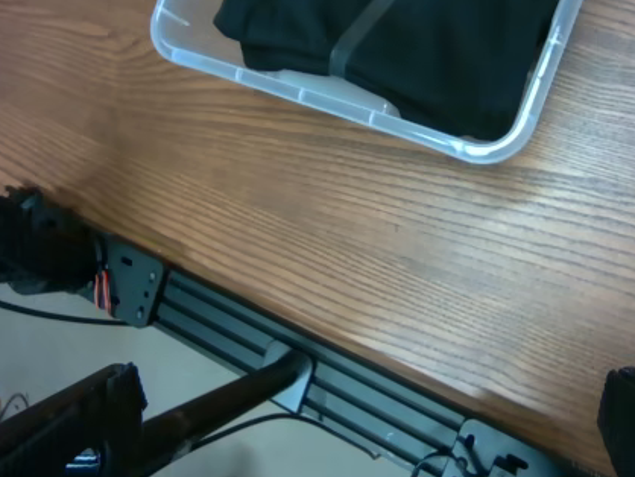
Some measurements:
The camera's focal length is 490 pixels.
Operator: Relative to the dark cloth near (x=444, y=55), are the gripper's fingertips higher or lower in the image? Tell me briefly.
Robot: The gripper's fingertips are lower in the image.
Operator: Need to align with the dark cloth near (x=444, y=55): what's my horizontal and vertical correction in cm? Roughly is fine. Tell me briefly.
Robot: Jog 5 centimeters to the right and 3 centimeters up.
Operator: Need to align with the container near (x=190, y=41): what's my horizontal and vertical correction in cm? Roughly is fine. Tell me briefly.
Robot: Jog 14 centimeters to the left and 3 centimeters up.
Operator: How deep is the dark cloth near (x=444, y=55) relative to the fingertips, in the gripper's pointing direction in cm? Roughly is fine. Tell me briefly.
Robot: About 26 centimeters along the axis.
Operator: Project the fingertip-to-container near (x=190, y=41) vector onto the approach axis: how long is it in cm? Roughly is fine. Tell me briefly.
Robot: Approx. 31 centimeters.
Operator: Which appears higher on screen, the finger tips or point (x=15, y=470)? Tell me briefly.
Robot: In the image, the finger tips appear higher than point (x=15, y=470).
